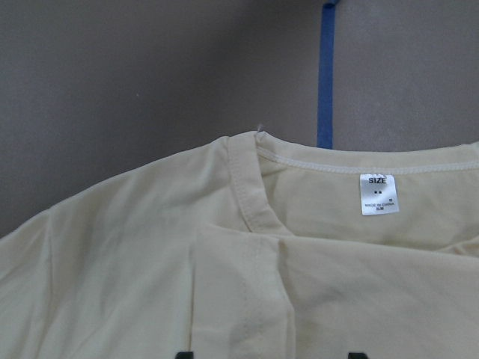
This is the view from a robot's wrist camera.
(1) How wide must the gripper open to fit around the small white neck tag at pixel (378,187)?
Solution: approximately 2.1 cm
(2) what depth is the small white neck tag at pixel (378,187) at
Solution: approximately 21.2 cm
